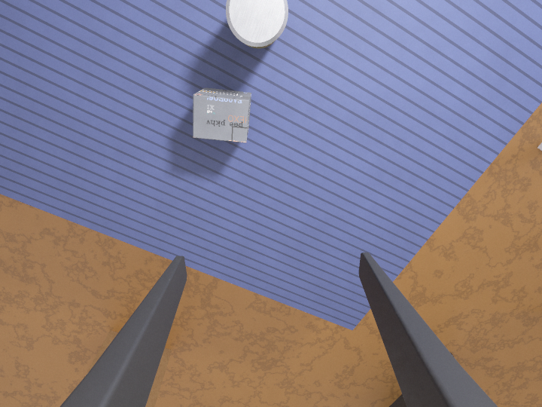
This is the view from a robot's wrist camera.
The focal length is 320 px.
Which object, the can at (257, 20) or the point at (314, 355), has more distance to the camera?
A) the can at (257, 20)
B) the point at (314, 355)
B
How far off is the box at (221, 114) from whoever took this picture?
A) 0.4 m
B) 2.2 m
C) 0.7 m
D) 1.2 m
A
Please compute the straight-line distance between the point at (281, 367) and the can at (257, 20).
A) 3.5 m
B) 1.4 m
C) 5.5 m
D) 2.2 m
D
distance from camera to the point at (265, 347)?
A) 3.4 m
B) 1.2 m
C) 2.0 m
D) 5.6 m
C
